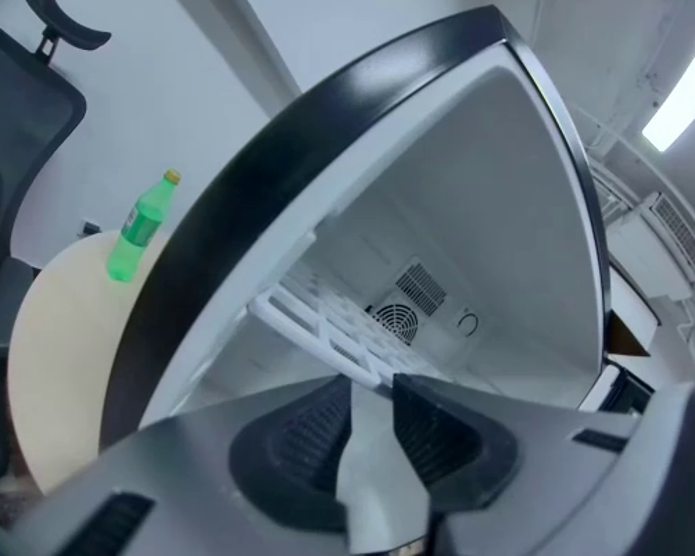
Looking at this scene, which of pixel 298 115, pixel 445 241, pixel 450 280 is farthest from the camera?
pixel 450 280

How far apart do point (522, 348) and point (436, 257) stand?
20.9 centimetres

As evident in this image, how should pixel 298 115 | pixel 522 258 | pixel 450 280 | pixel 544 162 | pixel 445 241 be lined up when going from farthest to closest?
pixel 450 280, pixel 445 241, pixel 522 258, pixel 544 162, pixel 298 115

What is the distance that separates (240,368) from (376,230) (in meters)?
0.272

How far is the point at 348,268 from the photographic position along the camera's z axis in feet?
0.884

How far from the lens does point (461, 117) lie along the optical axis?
0.093m

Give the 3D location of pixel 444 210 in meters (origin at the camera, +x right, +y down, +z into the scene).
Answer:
(0.102, -0.073, 0.201)

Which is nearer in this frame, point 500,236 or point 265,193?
point 265,193

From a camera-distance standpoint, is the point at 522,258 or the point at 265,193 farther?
the point at 522,258

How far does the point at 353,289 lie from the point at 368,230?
0.079 meters

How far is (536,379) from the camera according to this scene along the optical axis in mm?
212

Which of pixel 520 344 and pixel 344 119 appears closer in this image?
pixel 344 119

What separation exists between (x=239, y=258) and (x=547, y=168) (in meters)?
0.147

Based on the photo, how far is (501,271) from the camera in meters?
0.195

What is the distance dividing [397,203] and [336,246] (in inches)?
3.77

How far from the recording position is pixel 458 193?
160mm

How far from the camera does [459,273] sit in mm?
285

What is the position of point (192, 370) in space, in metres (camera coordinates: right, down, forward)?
(-0.065, 0.038, 0.075)

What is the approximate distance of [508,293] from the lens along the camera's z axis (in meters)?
0.215

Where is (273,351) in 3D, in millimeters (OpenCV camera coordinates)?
(-104, 102, 282)

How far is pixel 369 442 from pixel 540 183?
0.454 meters

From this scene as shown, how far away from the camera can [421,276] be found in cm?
28.7

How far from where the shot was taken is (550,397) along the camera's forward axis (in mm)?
182
